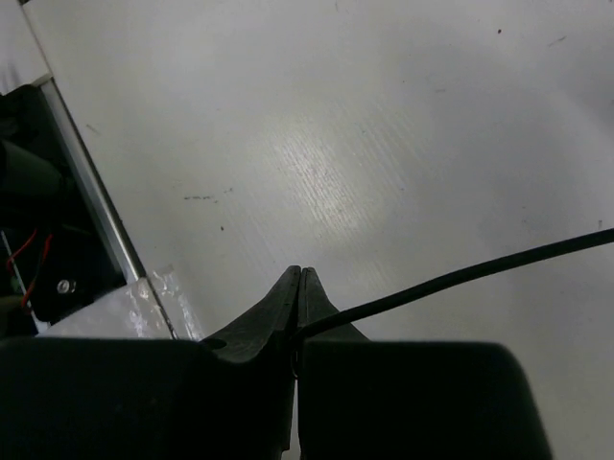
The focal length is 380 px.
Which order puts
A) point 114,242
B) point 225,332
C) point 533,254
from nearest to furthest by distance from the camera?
point 225,332, point 533,254, point 114,242

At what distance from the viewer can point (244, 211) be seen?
11.49 inches

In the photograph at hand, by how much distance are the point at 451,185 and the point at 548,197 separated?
0.070 m

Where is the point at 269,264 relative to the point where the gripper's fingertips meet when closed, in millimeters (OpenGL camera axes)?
(-29, -9, -133)

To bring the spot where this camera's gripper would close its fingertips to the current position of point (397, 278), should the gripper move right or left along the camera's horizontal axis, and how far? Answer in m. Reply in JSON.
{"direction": "right", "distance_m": 0.065}

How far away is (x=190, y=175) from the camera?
302mm

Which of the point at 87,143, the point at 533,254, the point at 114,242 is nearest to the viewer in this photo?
the point at 533,254

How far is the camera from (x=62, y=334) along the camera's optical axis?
0.281 meters

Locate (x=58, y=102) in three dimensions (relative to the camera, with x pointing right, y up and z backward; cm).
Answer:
(-22.5, 10.9, -32.5)

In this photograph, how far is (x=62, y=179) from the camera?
29.8 cm

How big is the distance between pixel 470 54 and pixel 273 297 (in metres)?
0.286

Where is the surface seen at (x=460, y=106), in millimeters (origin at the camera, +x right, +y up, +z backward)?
(113, 94, -293)

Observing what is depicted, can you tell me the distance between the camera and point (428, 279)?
27.0cm

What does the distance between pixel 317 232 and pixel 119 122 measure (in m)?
0.195

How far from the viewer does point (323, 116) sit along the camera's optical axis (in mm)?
301

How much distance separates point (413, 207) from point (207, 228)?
15.7 cm

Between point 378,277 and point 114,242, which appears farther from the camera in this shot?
point 114,242

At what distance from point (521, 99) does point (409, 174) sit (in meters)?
0.107

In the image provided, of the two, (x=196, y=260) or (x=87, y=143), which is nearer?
(x=196, y=260)

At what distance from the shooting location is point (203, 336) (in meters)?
0.276

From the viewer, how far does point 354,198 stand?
28.6cm

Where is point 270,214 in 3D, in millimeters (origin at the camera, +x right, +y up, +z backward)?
(-35, 10, -290)

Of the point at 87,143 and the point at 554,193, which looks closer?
the point at 554,193

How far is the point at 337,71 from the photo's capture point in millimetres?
308

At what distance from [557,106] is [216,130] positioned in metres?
0.268

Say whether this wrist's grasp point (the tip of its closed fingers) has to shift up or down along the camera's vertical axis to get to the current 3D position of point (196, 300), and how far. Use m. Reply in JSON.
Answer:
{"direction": "down", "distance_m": 0.036}

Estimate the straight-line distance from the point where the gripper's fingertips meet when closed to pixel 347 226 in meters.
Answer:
0.138
